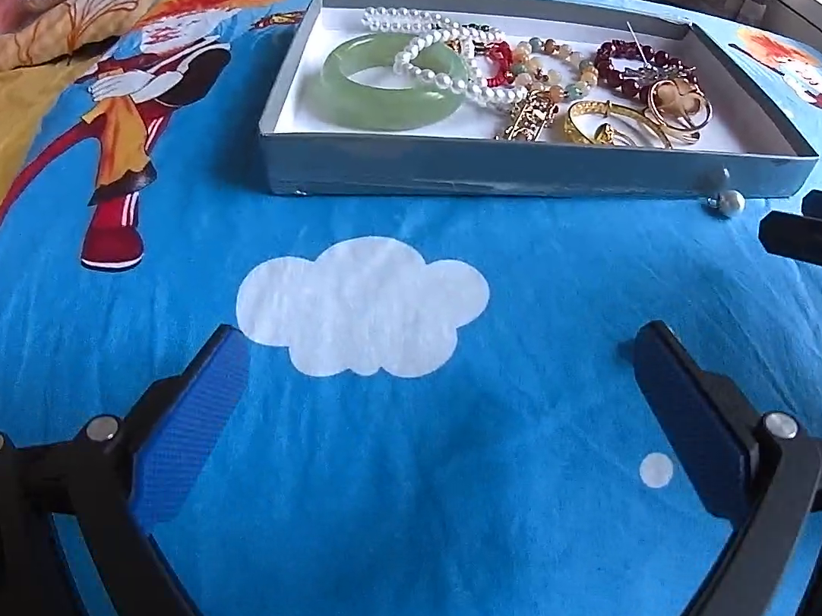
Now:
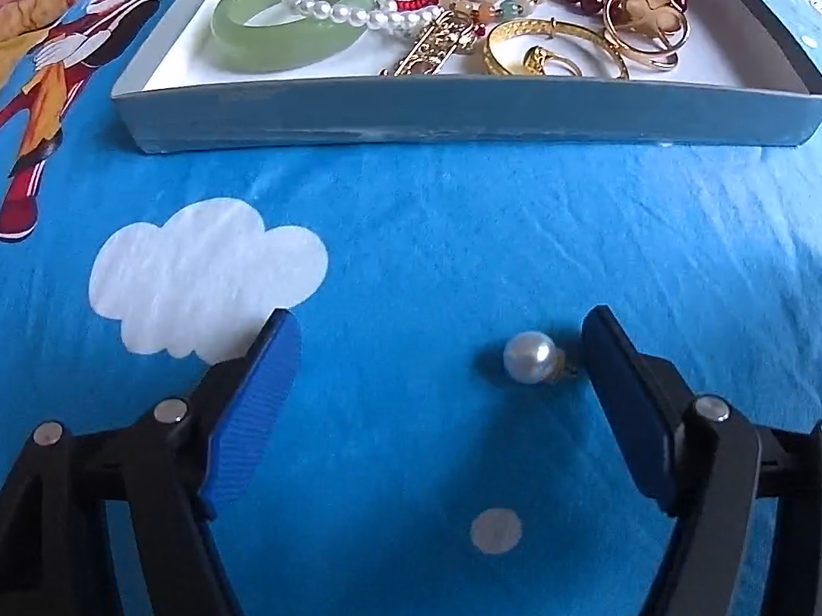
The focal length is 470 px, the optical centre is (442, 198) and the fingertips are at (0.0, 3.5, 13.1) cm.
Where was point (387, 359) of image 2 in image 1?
[554, 356]
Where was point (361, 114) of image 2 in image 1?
[490, 170]
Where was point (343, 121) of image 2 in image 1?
[478, 176]
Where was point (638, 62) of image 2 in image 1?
[674, 137]
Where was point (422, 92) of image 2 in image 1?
[537, 154]
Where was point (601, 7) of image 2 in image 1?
[638, 92]
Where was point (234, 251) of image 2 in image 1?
[401, 280]
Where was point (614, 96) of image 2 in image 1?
[667, 162]
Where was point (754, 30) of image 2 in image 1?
[750, 107]
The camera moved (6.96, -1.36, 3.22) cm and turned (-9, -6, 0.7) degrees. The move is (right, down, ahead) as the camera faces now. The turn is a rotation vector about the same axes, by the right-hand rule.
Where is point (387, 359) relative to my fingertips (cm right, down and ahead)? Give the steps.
Same point in image 1: (554, 356)
Lens distortion: small
Corrected for the turn = (554, 356) rotated by (9, 6, -0.7) degrees = (604, 279)
Shift in x = 604 - 387 = 217 px
Pixels from centre = 604 - 442 = 162 px
Depth = (focal length × move right - pixels from centre × move ahead) / shift = (470 × 6.96 - 162 × 3.22) / 217 = (3271.2 - 521.64) / 217 = 2749.56 / 217 = 12.7 cm
Right of the camera ≈ -1.6 cm
Down from the camera ≈ 4.5 cm
From the fingertips = (right, down, depth) - fingertips = (-1.6, 4.5, 12.7) - (0.0, 3.5, 13.1) = (-1.6, 1.0, -0.4) cm
Between the fingers? yes
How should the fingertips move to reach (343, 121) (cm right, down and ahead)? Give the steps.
Same point in image 1: (478, 176)
Lens distortion: small
Corrected for the turn = (478, 176) rotated by (9, 6, -0.7) degrees = (529, 99)
Shift in x = 529 - 343 = 186 px
Pixels from centre = 529 - 442 = 87 px
Depth = (focal length × move right - pixels from centre × move ahead) / shift = (470 × 6.96 - 87 × 3.22) / 186 = (3271.2 - 280.14) / 186 = 2991.06 / 186 = 16.1 cm
Right of the camera = (x - centre x) × depth / focal length = (343 - 442) × 16.1 / 470 = -3.4 cm
Down from the camera = (y - centre y) × depth / focal length = (121 - 198) × 16.1 / 470 = -2.6 cm
From the fingertips = (right, down, depth) - fingertips = (-3.4, -2.6, 16.1) - (0.0, 3.5, 13.1) = (-3.4, -6.1, 3.0) cm
Between the fingers? no
